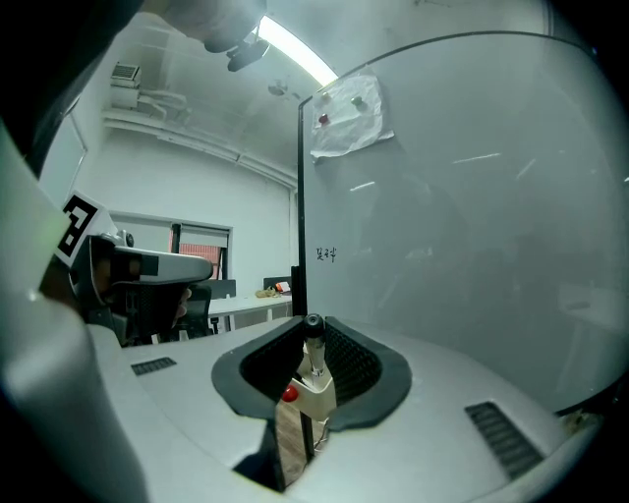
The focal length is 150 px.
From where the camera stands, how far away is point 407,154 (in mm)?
204

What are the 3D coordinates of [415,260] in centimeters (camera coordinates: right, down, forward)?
(15.1, 1.8, 19.8)

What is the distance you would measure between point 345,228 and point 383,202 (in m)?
0.084

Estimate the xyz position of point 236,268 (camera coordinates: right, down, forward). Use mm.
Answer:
(-1155, 291, 2037)

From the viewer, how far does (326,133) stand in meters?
0.319

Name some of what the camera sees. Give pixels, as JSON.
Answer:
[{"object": "whiteboard marker", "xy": [314, 350]}]

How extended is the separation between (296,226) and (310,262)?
2661 mm

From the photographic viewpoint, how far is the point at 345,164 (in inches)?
11.14

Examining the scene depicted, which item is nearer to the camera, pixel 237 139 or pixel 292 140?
pixel 237 139

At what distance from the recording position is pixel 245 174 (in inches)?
87.82

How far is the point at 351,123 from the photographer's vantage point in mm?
274

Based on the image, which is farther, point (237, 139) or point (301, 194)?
point (237, 139)

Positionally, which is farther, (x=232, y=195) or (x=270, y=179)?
(x=270, y=179)

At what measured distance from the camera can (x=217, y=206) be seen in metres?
1.925

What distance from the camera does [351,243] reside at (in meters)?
0.269

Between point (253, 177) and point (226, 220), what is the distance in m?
0.918

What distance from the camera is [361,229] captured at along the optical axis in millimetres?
258
